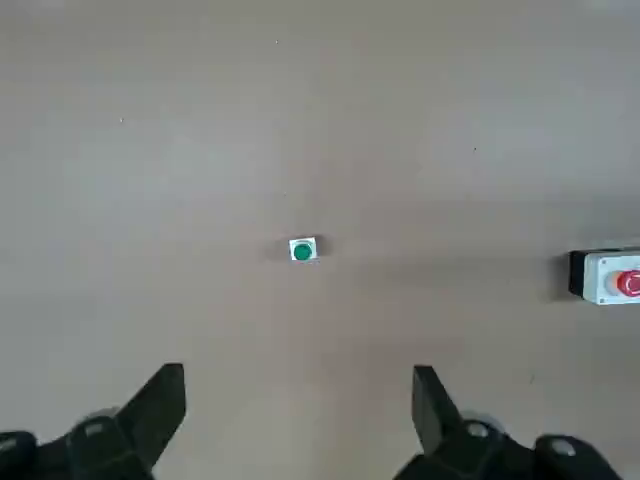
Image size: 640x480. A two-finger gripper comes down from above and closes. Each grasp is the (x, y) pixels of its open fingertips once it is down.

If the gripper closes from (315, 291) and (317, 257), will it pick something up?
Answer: No

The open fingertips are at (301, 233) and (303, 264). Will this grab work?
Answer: Yes

